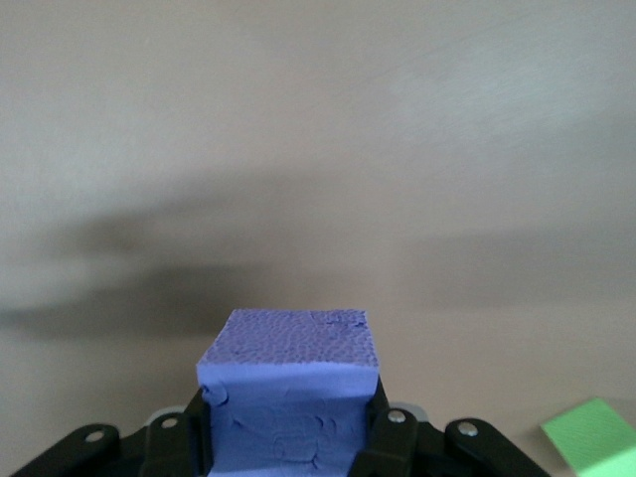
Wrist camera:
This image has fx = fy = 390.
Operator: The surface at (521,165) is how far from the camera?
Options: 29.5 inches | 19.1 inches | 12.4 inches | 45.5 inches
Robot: 12.4 inches
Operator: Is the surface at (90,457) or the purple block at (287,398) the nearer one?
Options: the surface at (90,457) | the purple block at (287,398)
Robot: the surface at (90,457)
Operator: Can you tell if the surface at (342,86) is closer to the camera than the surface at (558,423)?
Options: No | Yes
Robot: Yes
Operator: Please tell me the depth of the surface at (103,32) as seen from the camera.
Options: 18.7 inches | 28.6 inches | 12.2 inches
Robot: 12.2 inches
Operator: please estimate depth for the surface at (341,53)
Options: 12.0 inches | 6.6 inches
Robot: 12.0 inches
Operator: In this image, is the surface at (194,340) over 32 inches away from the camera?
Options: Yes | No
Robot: No
